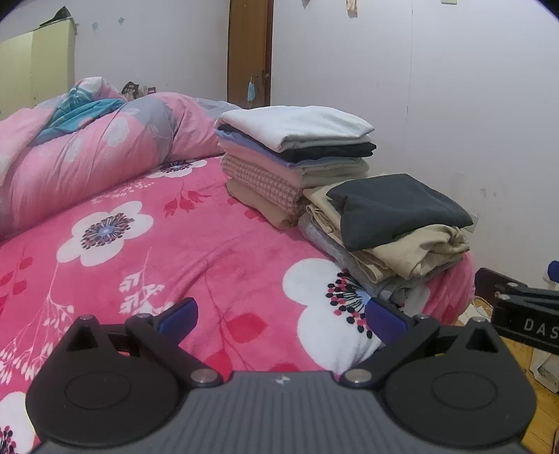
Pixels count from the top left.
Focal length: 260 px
(1) whether the rolled pink quilt at column 98, row 147 is farther from the viewer than the white wall at column 454, row 105
(Y/N)
Solution: N
(2) What depth does the camera see the brown door at column 249, row 52 at?
Solution: 1839 mm
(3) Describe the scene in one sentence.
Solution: A black gripper is over a bed with a pink floral cover, with two stacks of folded clothes against a white wall and rolled-up bedding along the far side.
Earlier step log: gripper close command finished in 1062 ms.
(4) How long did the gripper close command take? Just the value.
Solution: 1062 ms
(5) The dark grey garment at column 398, row 210 or the white garment at column 297, row 126, which one's closer?
Solution: the dark grey garment
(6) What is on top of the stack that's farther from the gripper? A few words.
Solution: a folded white cloth
(7) dist the pink flowered bed at column 196, row 251 to the dark grey garment at column 398, row 210?
Solution: 334 mm
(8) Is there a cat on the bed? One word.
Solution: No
